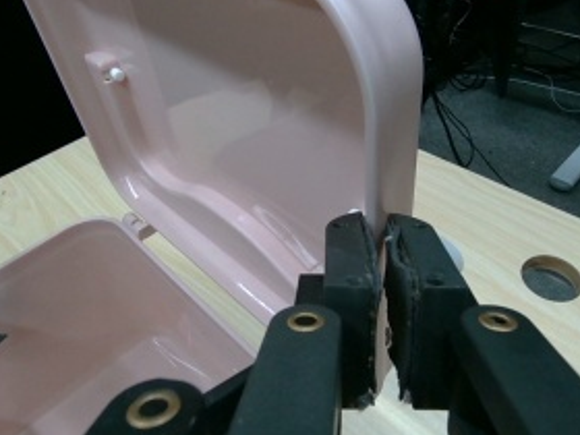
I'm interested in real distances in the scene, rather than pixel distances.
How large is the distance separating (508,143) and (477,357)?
5.306 feet

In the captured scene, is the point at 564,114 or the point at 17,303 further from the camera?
the point at 564,114

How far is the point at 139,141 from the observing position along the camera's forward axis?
0.288 meters

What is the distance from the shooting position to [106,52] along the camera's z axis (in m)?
0.258

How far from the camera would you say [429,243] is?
9.0cm

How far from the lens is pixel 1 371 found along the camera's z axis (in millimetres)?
295

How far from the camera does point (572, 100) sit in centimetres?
159.6

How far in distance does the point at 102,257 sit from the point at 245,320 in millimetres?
122

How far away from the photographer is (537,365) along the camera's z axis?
0.057m

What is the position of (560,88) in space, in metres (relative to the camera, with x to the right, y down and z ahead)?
(1.063, -0.510, 1.673)

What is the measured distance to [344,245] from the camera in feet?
0.299

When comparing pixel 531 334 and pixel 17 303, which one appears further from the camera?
pixel 17 303

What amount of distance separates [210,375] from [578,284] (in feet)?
1.006

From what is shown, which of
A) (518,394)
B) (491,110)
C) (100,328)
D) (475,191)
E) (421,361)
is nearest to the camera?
(518,394)

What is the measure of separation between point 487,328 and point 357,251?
0.099 feet

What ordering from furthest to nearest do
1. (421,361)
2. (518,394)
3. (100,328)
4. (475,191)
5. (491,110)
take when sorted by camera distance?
1. (491,110)
2. (475,191)
3. (100,328)
4. (421,361)
5. (518,394)

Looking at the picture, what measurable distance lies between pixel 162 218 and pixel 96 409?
0.157 metres

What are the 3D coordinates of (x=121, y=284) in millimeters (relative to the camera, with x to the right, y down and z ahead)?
(-116, 47, 324)

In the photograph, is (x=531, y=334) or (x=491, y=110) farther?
(x=491, y=110)

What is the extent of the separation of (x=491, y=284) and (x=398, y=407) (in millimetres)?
133

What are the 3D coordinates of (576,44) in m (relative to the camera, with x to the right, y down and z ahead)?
(1.241, -0.750, 1.832)

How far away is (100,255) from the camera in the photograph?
0.993ft

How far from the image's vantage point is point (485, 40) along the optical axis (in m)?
1.813
